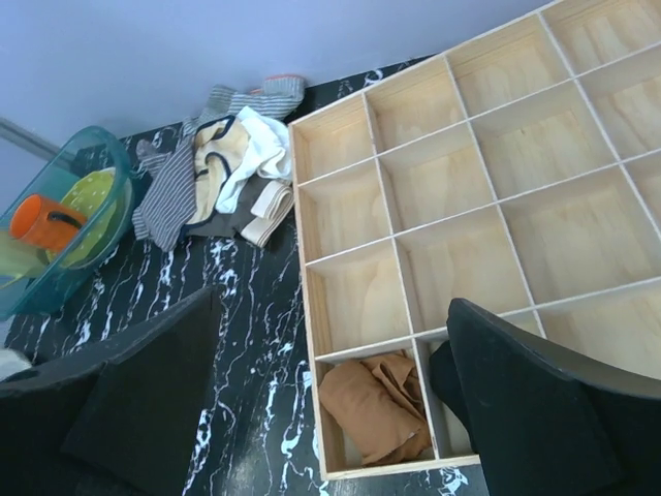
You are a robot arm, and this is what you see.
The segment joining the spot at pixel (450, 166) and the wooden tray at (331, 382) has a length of 28.5 centimetres.
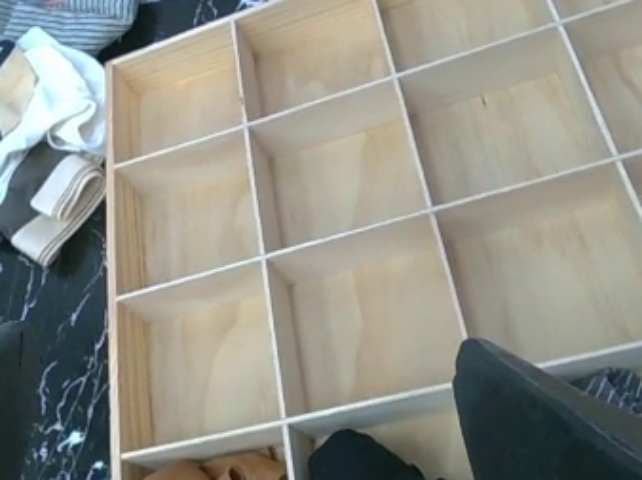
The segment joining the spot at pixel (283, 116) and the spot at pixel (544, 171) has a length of 18.1 centimetres.
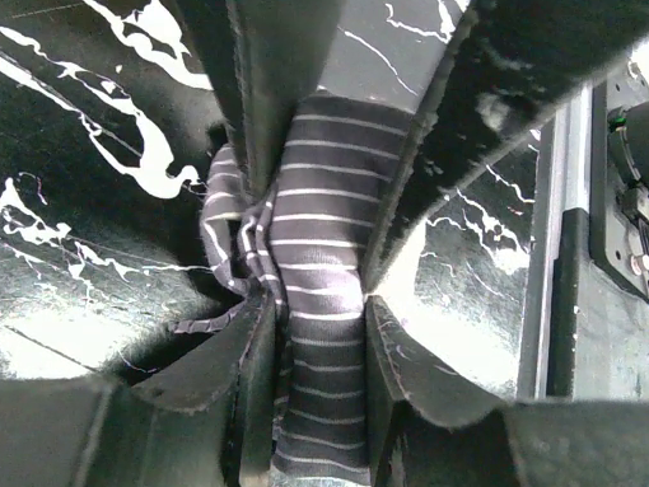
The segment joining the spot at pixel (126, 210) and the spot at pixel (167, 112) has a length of 3.5 centimetres.
